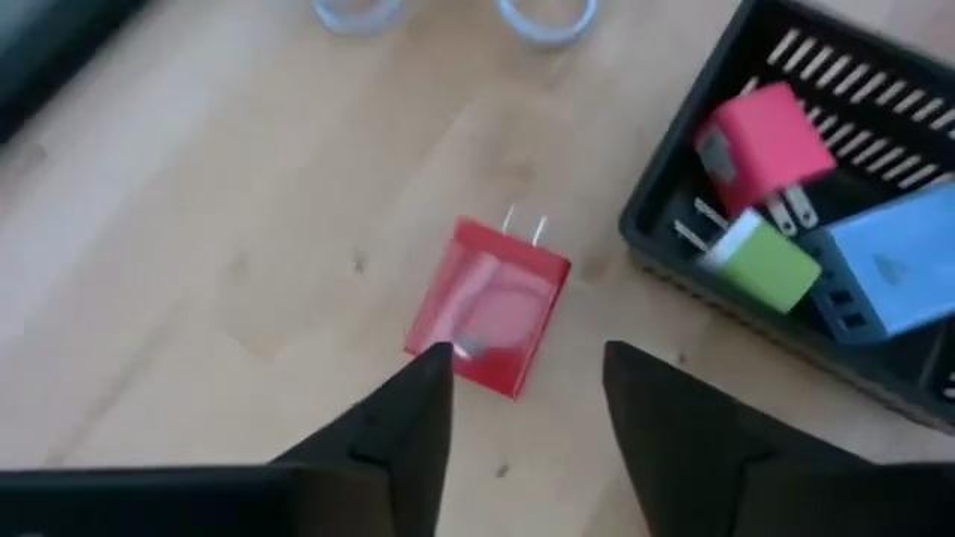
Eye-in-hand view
How wide is the red charger, so I know how far to open the claw? (in millimeters) No need to be exact. Number only.
45
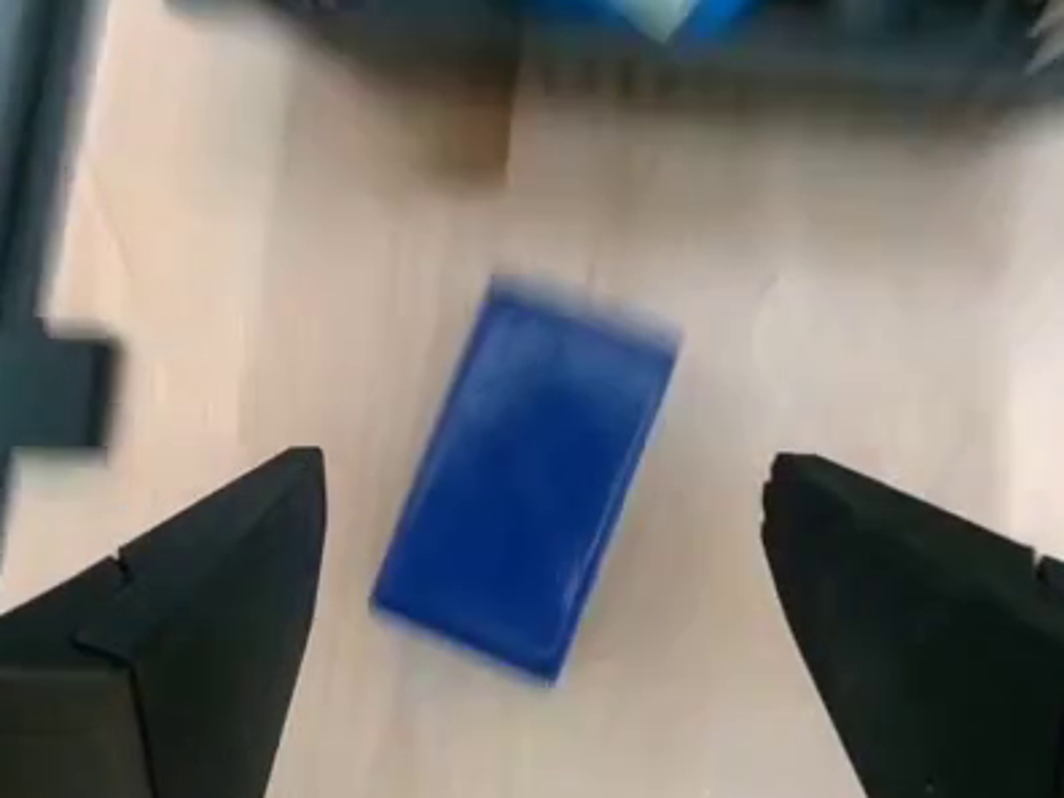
How wide is the blue block, so I know how far to open the claw? (in millimeters) No need to be exact. Number only.
33
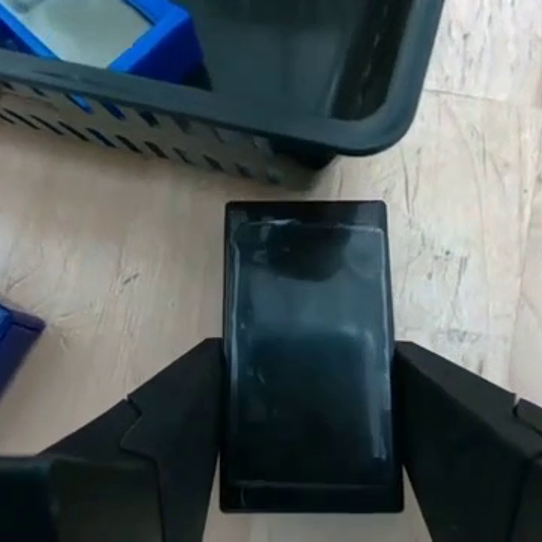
How wide is the black block, so I know how far to open the claw? (in millimeters) No need to be exact. Number only.
31
